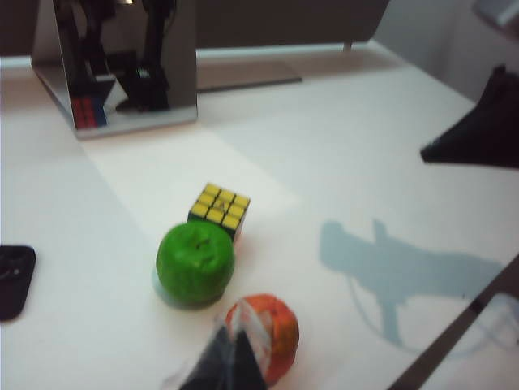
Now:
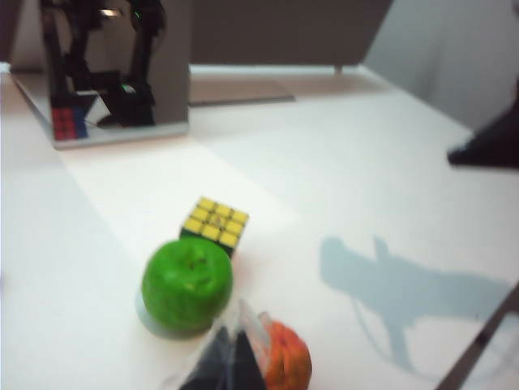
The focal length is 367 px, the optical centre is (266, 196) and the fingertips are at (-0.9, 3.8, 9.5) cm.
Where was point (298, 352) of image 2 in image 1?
[287, 320]
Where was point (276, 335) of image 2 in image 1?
[268, 306]
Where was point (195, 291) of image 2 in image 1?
[200, 267]
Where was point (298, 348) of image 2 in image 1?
[286, 318]
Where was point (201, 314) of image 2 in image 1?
[206, 288]
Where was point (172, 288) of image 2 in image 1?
[181, 265]
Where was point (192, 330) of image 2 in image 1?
[199, 302]
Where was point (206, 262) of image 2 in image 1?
[210, 243]
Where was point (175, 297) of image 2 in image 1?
[184, 273]
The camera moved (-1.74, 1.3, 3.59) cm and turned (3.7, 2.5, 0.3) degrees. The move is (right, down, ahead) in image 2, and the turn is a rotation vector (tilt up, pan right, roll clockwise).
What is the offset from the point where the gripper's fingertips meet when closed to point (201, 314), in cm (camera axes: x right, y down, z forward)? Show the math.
Same point in image 1: (206, 288)
Lens distortion: small
Corrected for the turn = (206, 288) rotated by (-3.7, -2.5, -0.3) degrees = (189, 315)
Parallax in x = 189 - 201 = -12 px
Pixels from centre = 189 - 266 = -77 px
Depth = (focal length * move right - pixels from centre * move ahead) / parallax = (367 * (-1.74) - (-77) * 3.59) / (-12) = (-638.58 - (-276.43)) / (-12) = -362.15 / (-12) = 30.2 cm
Right of the camera = (x - centre x) * depth / focal length = (201 - 266) * 30.2 / 367 = -5.3 cm
Down from the camera = (y - centre y) * depth / focal length = (314 - 196) * 30.2 / 367 = 9.7 cm
From the fingertips = (right, down, depth) - fingertips = (-5.3, 9.7, 30.2) - (-0.9, 3.8, 9.5) = (-4.4, 5.9, 20.7) cm
Between the fingers? no
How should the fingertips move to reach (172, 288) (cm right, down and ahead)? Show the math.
Same point in image 1: (181, 265)
Lens distortion: small
Corrected for the turn = (181, 265) rotated by (-3.7, -2.5, -0.3) degrees = (163, 291)
Parallax in x = 163 - 172 = -9 px, too small to triangulate
Estimated depth ≈ 29.4 cm
Right of the camera = (x - centre x) * depth / focal length = (172 - 266) * 29.4 / 367 = -7.5 cm
Down from the camera = (y - centre y) * depth / focal length = (288 - 196) * 29.4 / 367 = 7.4 cm
From the fingertips = (right, down, depth) - fingertips = (-7.5, 7.4, 29.4) - (-0.9, 3.8, 9.5) = (-6.6, 3.6, 19.9) cm
Between the fingers? no
